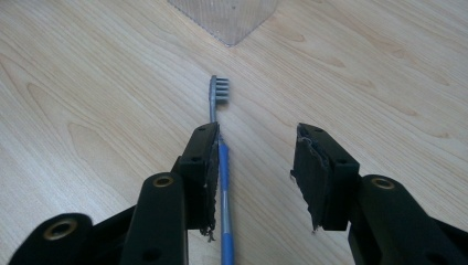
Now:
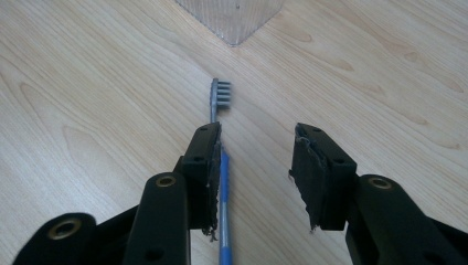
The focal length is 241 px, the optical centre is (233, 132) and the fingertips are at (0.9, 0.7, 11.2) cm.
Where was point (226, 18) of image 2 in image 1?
[223, 21]
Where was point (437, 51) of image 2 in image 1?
[423, 48]
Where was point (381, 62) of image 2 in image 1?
[370, 59]
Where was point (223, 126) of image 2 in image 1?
[222, 121]
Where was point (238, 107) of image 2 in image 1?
[236, 102]
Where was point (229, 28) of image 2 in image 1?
[225, 30]
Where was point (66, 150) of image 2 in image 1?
[71, 145]
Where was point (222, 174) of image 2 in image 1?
[222, 166]
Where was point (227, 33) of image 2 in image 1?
[224, 35]
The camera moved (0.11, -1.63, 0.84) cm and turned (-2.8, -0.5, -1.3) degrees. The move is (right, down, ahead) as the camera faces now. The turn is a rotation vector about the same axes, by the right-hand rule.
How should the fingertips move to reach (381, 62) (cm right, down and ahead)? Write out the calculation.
Match in image 1: (370, 59)
Lens distortion: small
Without the rotation = (370, 59) rotated by (2.8, 0.5, 1.3) degrees = (377, 49)
Shift in y = 49 - 62 = -13 px
Pixels from centre = 49 - 132 = -83 px
Depth = (focal length × move down - pixels from centre × move ahead) / shift = (241 × (-1.63) - (-83) × 0.84) / (-13) = (-392.83 - (-69.72)) / (-13) = -323.11 / (-13) = 24.9 cm
Right of the camera ≈ 15.5 cm
Down from the camera ≈ -7.3 cm
From the fingertips = (right, down, depth) - fingertips = (15.5, -7.3, 24.9) - (0.9, 0.7, 11.2) = (14.6, -8.0, 13.7) cm
Is that point where the fingertips would close? no
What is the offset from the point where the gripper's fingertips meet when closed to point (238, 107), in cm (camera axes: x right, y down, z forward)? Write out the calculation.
Match in image 1: (236, 102)
Lens distortion: small
Without the rotation = (236, 102) rotated by (2.8, 0.5, 1.3) degrees = (239, 90)
Shift in y = 90 - 107 = -17 px
Pixels from centre = 90 - 132 = -42 px
Depth = (focal length × move down - pixels from centre × move ahead) / shift = (241 × (-1.63) - (-42) × 0.84) / (-17) = (-392.83 - (-35.28)) / (-17) = -357.55 / (-17) = 21.0 cm
Right of the camera = (x - centre x) × depth / focal length = (238 - 233) × 21.0 / 241 = 0.4 cm
Down from the camera = (y - centre y) × depth / focal length = (107 - 132) × 21.0 / 241 = -2.2 cm
From the fingertips = (right, down, depth) - fingertips = (0.4, -2.2, 21.0) - (0.9, 0.7, 11.2) = (-0.5, -2.9, 9.8) cm
Is that point where the fingertips would close? no
